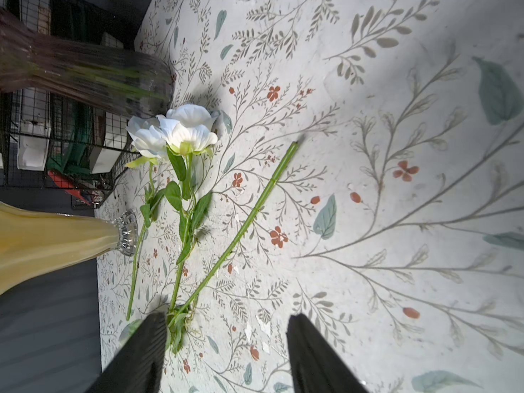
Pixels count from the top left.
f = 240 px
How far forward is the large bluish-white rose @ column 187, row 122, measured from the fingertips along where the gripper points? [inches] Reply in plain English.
The fingertips would come level with the large bluish-white rose @ column 187, row 122 after a forward move of 8.2in.
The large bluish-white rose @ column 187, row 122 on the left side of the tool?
Yes.
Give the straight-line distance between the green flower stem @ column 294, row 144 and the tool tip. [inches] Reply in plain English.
Measured from the fingertips, the green flower stem @ column 294, row 144 is 5.9in away.
